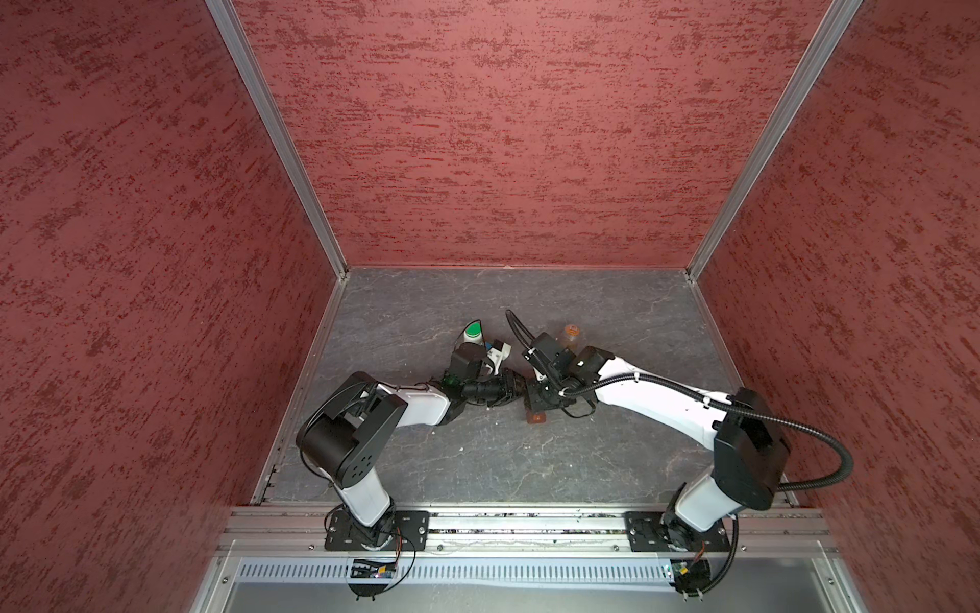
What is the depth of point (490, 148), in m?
0.935
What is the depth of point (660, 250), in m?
1.210
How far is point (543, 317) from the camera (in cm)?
112.0
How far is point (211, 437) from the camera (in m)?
0.724
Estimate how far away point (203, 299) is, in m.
0.702
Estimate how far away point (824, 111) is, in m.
0.772
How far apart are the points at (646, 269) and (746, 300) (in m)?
0.311
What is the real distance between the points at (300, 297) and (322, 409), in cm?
65.4
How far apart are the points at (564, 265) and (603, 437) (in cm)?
59.0
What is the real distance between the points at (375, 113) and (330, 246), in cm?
48.4
